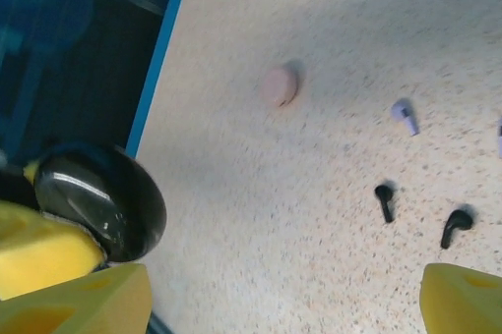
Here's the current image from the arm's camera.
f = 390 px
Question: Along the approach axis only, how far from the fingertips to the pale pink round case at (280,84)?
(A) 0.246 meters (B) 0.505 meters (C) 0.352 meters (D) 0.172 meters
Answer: (C) 0.352 meters

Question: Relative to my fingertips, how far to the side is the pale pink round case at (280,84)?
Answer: Left 0.002 meters.

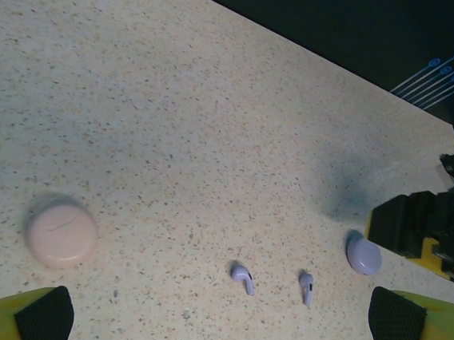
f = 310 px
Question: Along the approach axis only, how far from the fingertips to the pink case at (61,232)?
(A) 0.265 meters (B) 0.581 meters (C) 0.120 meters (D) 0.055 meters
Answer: (C) 0.120 meters

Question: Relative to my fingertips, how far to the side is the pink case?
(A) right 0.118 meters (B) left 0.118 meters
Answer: (B) left 0.118 meters

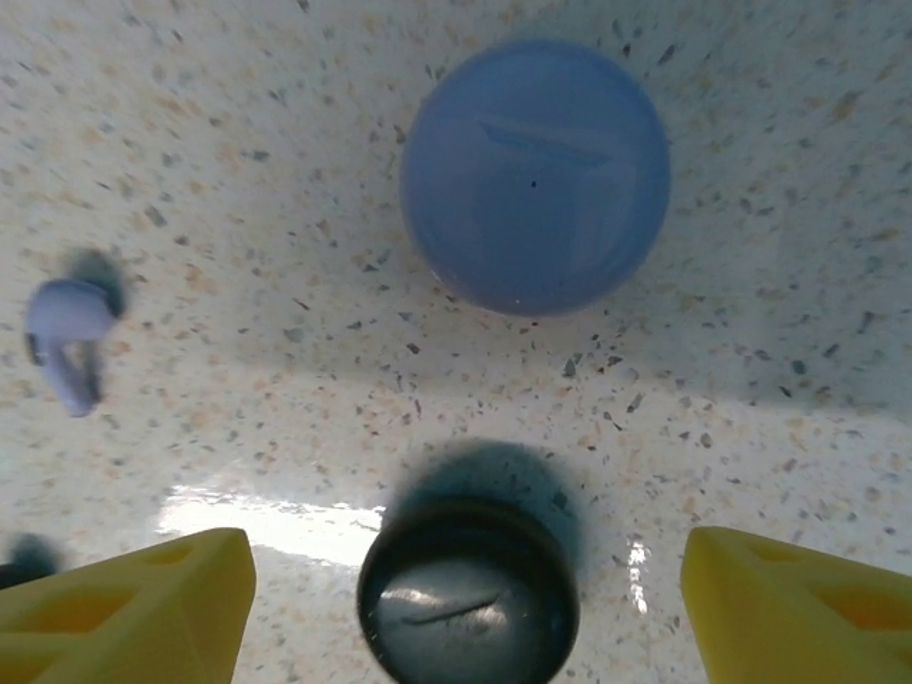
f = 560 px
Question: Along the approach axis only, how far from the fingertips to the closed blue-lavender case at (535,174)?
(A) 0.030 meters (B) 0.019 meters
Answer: (A) 0.030 meters

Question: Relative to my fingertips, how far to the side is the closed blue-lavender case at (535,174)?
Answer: Right 0.012 meters.

